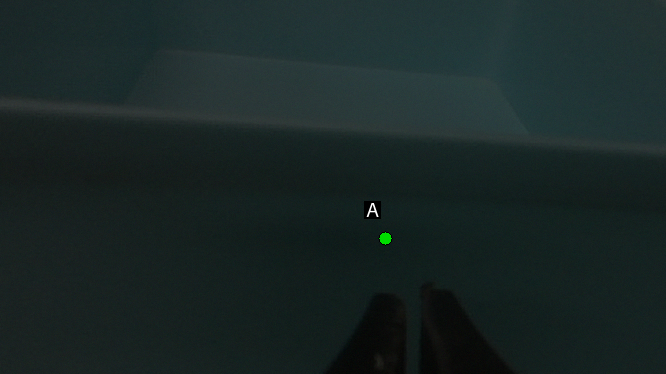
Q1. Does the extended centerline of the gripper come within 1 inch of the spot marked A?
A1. Yes

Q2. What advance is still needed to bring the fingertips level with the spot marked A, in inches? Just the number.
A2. 1.3

